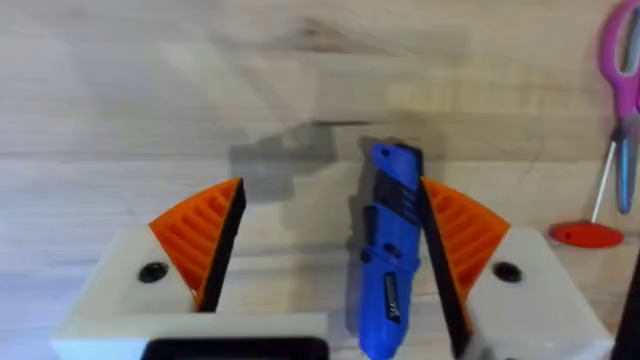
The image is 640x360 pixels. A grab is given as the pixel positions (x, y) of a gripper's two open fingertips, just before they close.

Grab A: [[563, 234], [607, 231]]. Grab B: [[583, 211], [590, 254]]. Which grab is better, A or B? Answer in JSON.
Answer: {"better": "B", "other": "too_narrow"}

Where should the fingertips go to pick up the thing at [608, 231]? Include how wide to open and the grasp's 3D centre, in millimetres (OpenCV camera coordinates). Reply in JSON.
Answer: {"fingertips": [[579, 253], [589, 211]], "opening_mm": 46, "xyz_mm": [271, 61, 382]}

